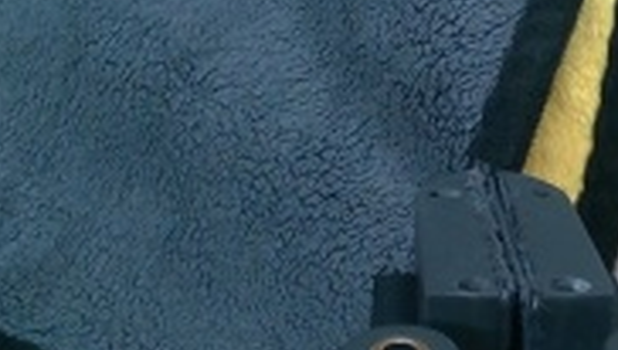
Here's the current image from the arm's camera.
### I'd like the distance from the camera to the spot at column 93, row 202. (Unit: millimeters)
about 180 millimeters

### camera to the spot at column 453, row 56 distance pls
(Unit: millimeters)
about 155 millimeters

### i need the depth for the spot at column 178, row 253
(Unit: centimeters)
about 16.1 centimeters

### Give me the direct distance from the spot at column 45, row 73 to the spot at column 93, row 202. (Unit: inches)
about 1.8 inches

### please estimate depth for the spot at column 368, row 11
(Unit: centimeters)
about 17.0 centimeters

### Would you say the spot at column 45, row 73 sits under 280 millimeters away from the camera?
yes

